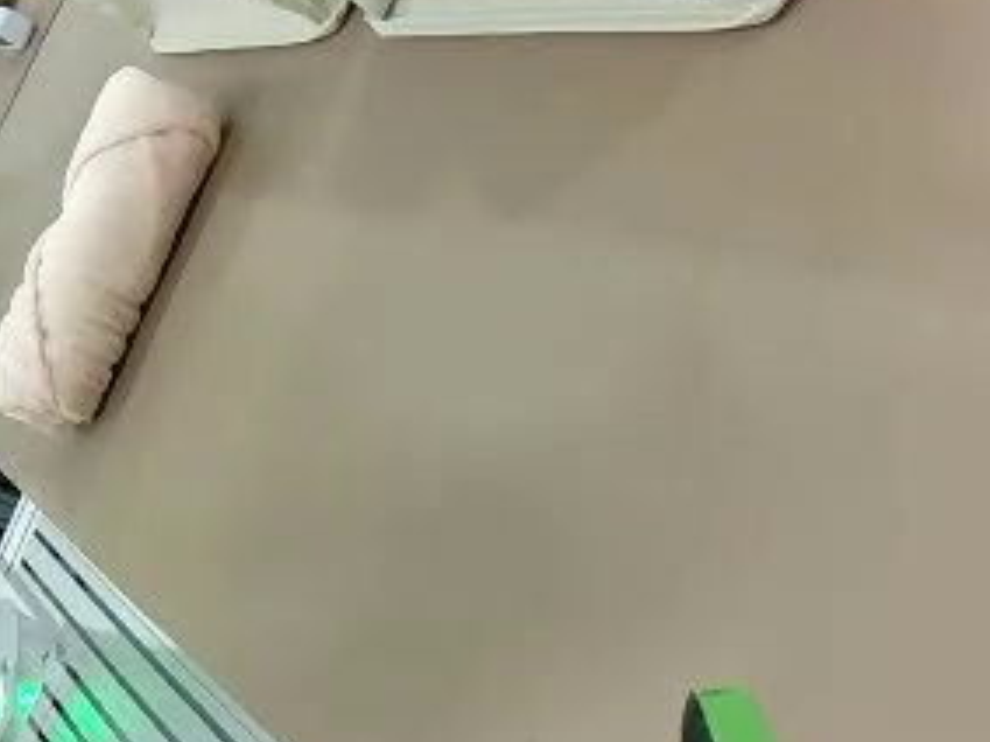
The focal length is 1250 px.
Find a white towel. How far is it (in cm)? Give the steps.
Position in the image: (145, 148)
Edge pixels: (22, 421), (173, 90)
Span in pixels = √((173 − 22)² + (421 − 90)²) = 364 px
Real span ≈ 20.9 cm
Depth = focal length × real span / span in pixels = 1250 × 20.9 / 364 = 71.8 cm
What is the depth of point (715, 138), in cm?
41.3
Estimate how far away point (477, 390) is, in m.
0.469
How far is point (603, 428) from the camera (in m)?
0.411
